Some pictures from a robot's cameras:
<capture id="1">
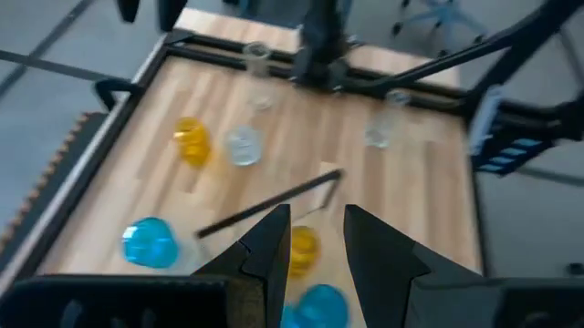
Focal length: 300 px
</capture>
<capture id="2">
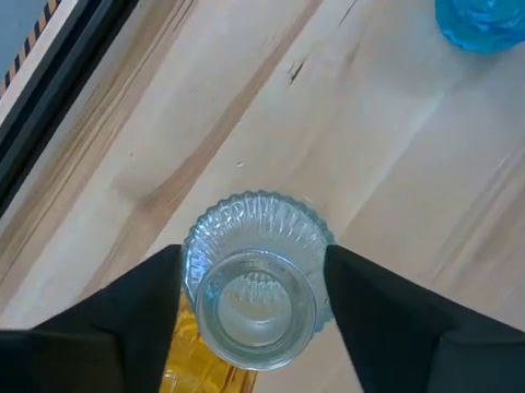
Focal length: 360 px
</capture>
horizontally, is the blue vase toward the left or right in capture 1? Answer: left
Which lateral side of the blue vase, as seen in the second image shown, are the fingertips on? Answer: left
